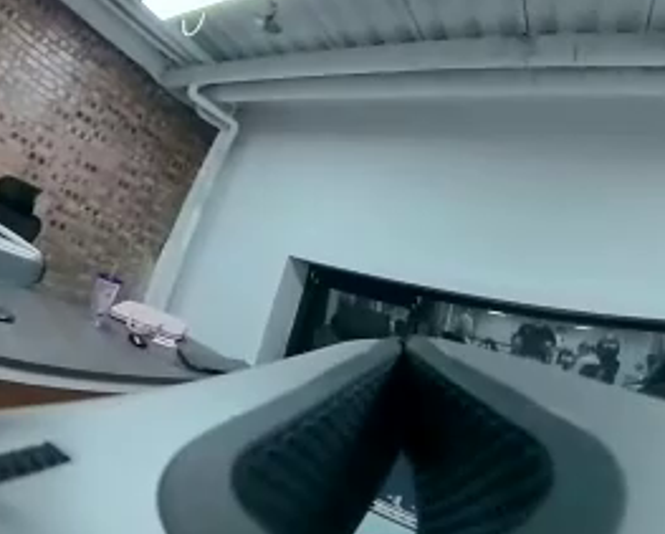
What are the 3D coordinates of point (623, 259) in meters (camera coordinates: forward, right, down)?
(1.648, 1.461, 0.055)

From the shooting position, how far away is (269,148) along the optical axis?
2.916 m

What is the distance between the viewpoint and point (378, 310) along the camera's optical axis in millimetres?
2495

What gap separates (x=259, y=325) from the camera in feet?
8.424

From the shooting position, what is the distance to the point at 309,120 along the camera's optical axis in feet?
9.142

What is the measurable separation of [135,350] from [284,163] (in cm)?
179.7

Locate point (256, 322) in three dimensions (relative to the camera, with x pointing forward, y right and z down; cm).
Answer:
(258.3, -48.5, 36.3)

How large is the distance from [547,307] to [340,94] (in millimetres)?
1704

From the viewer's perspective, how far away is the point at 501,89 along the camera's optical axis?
1634 millimetres

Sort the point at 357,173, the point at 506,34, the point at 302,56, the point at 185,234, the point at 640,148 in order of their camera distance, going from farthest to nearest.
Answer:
the point at 185,234 → the point at 357,173 → the point at 302,56 → the point at 506,34 → the point at 640,148

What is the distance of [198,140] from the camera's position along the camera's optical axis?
3146 mm

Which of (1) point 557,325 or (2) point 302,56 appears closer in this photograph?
(1) point 557,325

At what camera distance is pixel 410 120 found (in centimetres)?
237.4

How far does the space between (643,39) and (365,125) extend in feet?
6.042

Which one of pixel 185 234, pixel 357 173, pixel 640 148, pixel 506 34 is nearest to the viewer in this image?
pixel 640 148

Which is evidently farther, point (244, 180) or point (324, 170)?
point (244, 180)

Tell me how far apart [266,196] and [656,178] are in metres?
2.537

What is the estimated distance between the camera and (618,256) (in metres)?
1.664

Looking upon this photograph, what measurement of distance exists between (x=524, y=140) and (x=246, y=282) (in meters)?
2.031

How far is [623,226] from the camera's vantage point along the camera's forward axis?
5.423ft

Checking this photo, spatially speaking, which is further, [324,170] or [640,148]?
[324,170]

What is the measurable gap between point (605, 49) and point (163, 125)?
120.79 inches

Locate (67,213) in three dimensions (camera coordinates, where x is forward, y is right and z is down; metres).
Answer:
(2.498, -1.854, -0.254)
